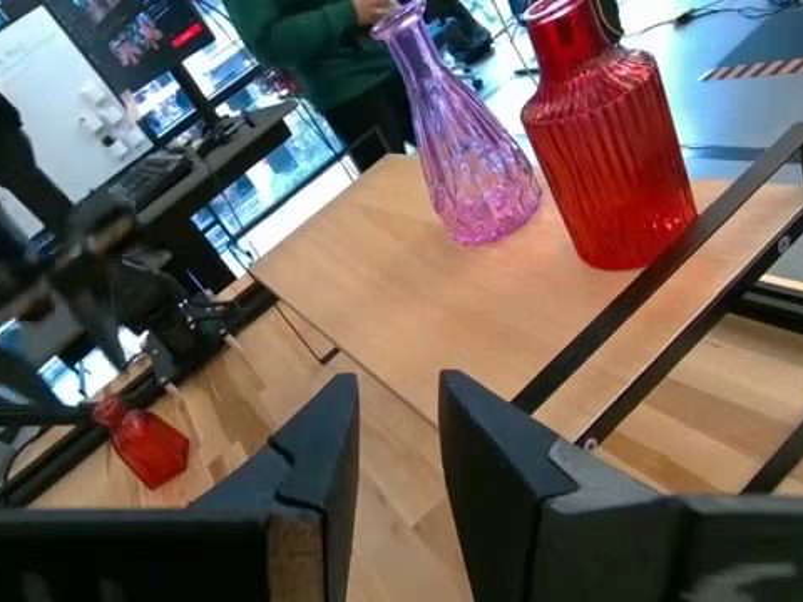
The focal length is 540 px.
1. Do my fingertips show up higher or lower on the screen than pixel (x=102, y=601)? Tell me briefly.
The fingertips are higher in the camera image.
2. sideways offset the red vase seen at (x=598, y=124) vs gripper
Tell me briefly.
That's 9.5 centimeters to the right.
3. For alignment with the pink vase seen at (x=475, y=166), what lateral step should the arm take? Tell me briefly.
Estimate: 6.8 centimeters to the right.
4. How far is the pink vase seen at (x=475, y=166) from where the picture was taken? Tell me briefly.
Roughly 33.6 centimeters.
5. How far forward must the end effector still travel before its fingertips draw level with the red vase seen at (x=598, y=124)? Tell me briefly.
Around 14.4 centimeters forward.
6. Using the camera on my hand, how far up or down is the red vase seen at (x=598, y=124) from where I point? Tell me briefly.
That's 4.6 centimeters up, gripper frame.
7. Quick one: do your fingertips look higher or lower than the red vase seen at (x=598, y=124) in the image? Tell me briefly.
The fingertips are lower in the image.
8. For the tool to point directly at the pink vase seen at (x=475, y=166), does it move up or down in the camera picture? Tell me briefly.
Go up.
